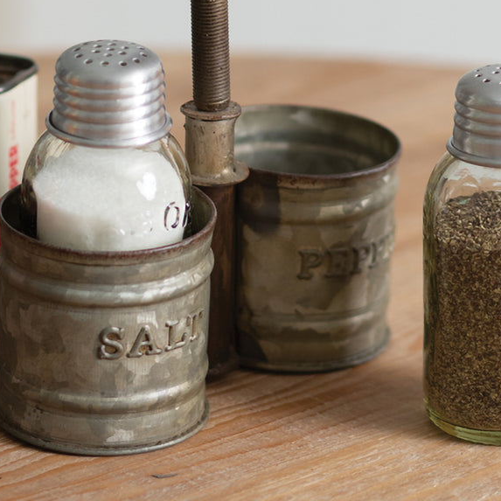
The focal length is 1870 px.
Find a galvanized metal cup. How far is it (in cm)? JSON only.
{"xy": [103, 340], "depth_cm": 51.8}
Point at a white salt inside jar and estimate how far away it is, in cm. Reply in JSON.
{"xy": [109, 200], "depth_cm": 51.2}
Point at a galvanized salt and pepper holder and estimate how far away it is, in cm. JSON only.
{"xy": [265, 191], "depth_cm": 56.5}
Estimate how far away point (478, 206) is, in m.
0.53
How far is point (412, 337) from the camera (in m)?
0.61
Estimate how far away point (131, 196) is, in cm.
51.4
